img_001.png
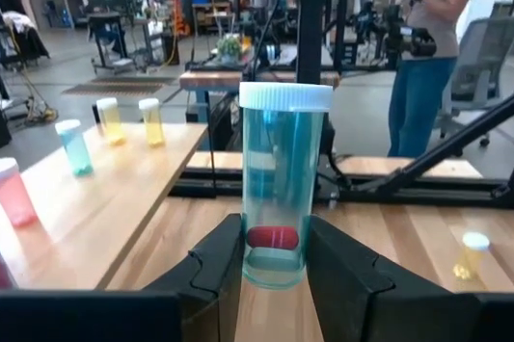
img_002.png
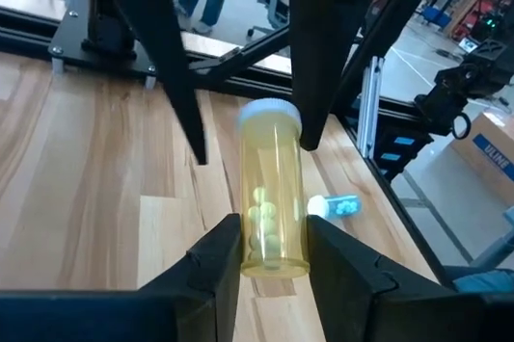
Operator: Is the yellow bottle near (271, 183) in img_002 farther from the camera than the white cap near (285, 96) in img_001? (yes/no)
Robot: yes
